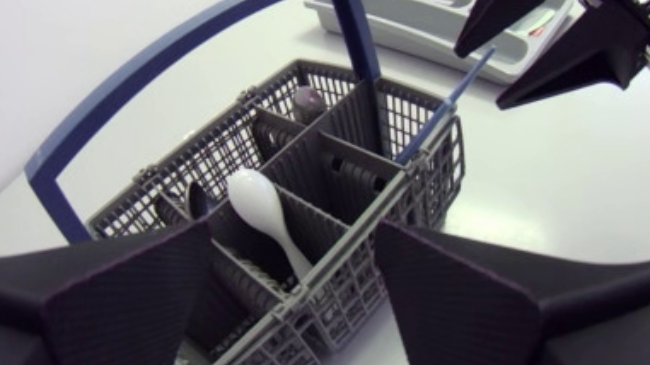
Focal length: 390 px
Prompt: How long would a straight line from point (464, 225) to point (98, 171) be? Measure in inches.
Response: 17.9 inches.

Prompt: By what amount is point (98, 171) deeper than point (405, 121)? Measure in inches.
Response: 7.2 inches.

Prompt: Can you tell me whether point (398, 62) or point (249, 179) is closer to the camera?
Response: Point (249, 179).

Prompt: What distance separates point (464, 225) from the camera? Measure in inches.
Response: 12.2 inches.

